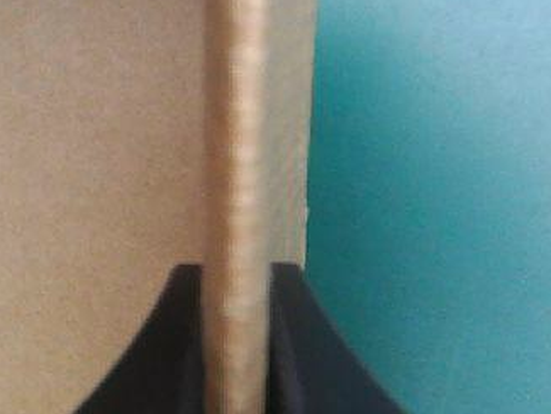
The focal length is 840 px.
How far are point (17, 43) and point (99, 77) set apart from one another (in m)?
0.02

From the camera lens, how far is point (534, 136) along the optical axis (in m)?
0.25

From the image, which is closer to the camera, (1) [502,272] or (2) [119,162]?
(2) [119,162]

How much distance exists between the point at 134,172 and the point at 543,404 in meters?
0.15

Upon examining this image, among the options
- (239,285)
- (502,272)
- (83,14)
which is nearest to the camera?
(239,285)

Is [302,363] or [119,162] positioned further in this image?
[119,162]

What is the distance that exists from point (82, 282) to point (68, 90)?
4.3 cm

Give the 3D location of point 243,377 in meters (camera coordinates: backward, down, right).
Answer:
(-0.095, 0.019, -0.004)

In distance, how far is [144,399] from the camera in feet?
0.28

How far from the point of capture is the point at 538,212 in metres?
0.25

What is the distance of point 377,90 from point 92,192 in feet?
0.35

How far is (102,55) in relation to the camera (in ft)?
0.57

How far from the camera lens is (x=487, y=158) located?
25.0cm

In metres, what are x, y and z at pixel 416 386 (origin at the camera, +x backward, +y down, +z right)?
(-0.263, 0.053, 0.042)

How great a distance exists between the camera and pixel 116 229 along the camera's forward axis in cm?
18.3

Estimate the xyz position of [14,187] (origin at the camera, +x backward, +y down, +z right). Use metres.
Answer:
(-0.184, -0.004, -0.058)

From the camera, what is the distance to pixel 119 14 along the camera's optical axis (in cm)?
17.2

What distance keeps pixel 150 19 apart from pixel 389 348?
137 mm

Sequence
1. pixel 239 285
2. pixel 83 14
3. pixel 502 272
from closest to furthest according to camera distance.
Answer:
1. pixel 239 285
2. pixel 83 14
3. pixel 502 272

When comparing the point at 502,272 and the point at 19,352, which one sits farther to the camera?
the point at 502,272

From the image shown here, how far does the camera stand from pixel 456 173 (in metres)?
0.25

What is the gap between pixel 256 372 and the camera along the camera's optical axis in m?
0.10

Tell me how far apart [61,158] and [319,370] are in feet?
0.35
